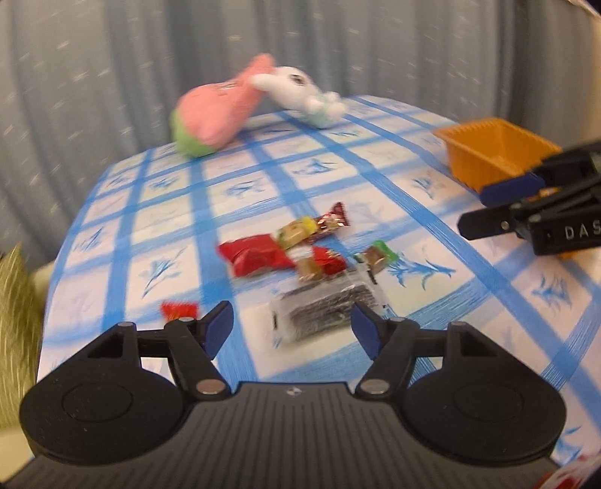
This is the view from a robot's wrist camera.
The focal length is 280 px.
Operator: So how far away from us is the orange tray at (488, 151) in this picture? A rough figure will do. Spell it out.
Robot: fourteen inches
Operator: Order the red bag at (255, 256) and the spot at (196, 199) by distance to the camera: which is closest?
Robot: the red bag at (255, 256)
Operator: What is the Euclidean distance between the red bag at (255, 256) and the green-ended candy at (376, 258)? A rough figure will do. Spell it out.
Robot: four inches
